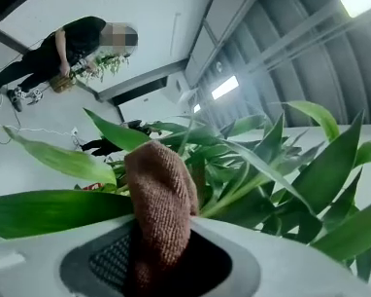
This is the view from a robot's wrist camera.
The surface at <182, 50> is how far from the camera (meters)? Its depth is about 3.626 m.
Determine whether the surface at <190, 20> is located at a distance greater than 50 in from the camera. Yes
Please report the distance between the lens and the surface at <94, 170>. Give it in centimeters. Around 21.1 cm.
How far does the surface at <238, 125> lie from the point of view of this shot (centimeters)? Roughly 36.4 cm.
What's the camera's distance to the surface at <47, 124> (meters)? Approximately 1.613 m.
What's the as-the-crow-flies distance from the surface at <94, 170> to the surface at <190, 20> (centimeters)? Around 349.4 cm.
